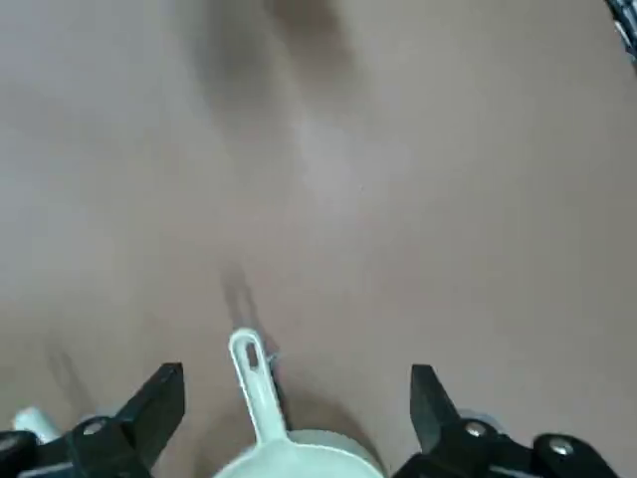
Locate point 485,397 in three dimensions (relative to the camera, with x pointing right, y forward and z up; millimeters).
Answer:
(190, 441, -177)

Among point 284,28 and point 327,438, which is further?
point 284,28

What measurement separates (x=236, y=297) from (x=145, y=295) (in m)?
0.11

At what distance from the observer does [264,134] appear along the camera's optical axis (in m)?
0.48

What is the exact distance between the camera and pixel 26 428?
37.5 centimetres

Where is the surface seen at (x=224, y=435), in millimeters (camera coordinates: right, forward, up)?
(-113, 454, -226)

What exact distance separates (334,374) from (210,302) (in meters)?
0.17

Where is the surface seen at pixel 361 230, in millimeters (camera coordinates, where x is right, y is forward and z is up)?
(50, 465, 17)

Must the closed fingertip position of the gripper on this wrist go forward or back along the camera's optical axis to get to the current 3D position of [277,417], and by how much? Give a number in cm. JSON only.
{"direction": "forward", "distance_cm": 25.9}

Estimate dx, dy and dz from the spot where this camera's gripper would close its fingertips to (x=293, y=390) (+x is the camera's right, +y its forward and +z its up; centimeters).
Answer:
(-2.4, 29.8, -12.2)

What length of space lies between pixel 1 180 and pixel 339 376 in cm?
49.6

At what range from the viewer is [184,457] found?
0.45m

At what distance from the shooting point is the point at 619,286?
0.44 m

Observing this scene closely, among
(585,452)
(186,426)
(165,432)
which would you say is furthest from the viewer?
(186,426)

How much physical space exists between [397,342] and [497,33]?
1.311ft

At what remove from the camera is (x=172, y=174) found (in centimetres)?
48.3

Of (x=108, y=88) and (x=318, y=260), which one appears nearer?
(x=318, y=260)

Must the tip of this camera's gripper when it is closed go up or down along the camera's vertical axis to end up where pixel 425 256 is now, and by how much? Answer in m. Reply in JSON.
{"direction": "up", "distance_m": 0.036}

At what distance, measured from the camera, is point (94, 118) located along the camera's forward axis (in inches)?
19.45

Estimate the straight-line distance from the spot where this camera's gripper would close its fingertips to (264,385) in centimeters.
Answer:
28.4

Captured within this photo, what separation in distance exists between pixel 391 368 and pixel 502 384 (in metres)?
0.13

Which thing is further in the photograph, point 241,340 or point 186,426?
point 186,426

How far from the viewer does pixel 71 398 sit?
0.47 meters

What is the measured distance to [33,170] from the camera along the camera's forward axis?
0.49m

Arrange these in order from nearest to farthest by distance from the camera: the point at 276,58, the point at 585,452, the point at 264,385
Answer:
the point at 585,452
the point at 264,385
the point at 276,58

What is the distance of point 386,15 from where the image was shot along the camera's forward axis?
48.6 cm

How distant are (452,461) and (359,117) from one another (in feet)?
1.46
